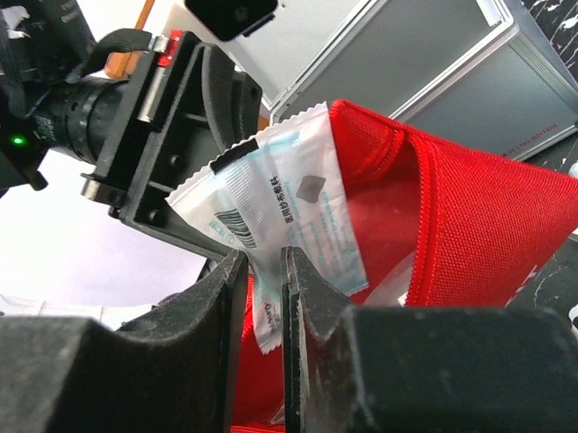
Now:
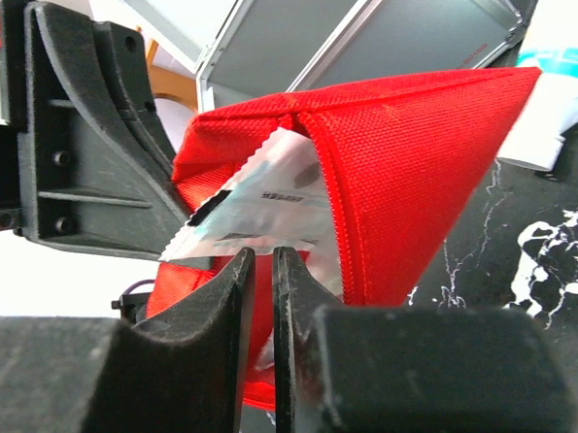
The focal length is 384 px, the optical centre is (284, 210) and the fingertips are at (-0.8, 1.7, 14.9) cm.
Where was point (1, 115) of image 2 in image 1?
[147, 113]
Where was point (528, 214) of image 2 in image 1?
out of view
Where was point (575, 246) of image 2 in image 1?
out of view
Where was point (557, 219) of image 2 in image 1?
out of view
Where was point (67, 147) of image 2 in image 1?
[183, 153]
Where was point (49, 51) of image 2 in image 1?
[203, 77]
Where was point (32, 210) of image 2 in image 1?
[138, 194]
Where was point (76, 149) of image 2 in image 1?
[188, 157]
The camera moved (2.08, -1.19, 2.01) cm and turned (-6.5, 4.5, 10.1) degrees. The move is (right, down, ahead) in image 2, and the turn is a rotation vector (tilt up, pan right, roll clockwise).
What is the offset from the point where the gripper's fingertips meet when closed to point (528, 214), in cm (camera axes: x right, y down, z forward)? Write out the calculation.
Same point in image 1: out of view, so can't triangulate
Depth ~ 23.3 cm
Right of the camera ~ 15.1 cm
Down from the camera ~ 0.2 cm
Offset = (right, down, depth) - fingertips = (15.1, 0.2, 23.3) - (-0.8, 1.7, 14.9) = (15.9, -1.5, 8.4) cm
Would closing now pinch that exact spot? no
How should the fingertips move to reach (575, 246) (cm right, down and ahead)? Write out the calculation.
Same point in image 1: out of view, so can't triangulate
Depth ~ 21.1 cm
Right of the camera ~ 16.3 cm
Down from the camera ~ 2.0 cm
Offset = (right, down, depth) - fingertips = (16.3, 2.0, 21.1) - (-0.8, 1.7, 14.9) = (17.1, 0.3, 6.2) cm
Would closing now pinch that exact spot? no
